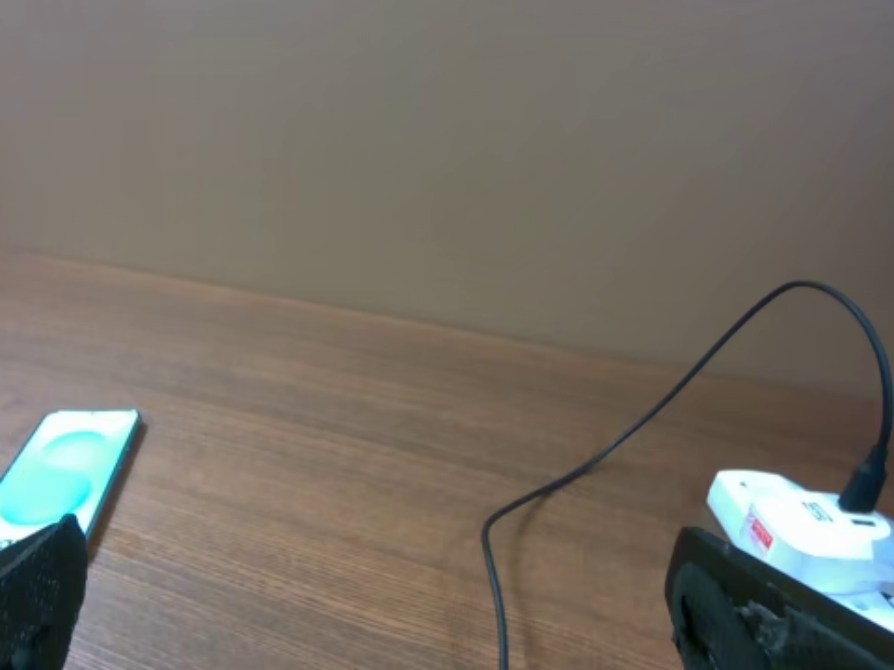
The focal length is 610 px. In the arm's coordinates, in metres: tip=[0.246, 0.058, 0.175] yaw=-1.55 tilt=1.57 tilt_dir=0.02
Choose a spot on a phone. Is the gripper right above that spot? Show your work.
Phone: pixel (67, 466)
Where the gripper would land: below the picture
Gap right in the picture: about -0.188 m
Gap up in the picture: about 0.241 m
Picture right, in the arm's axes = (cos(yaw), sin(yaw)) = (cos(-1.55), sin(-1.55)) = (0.021, -1.000)
Picture up, in the arm's axes = (-sin(yaw), cos(yaw)) = (1.000, 0.021)
Move = gap right * picture right + gap up * picture up = -0.188 * (0.021, -1.000) + 0.241 * (1.000, 0.021) = (0.237, 0.193) m
New position = tip + move = (0.246, 0.058) + (0.237, 0.193) = (0.483, 0.251) m
Distance to move = sqrt(0.237^2 + 0.193^2) = 0.306 m
Lined up (within 0.02 m)? 0.306 >= 0.02, so no
